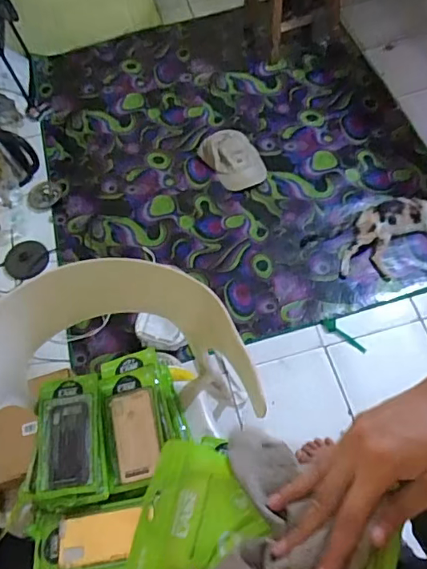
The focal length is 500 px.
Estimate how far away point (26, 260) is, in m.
1.663
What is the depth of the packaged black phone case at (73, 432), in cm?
89.1
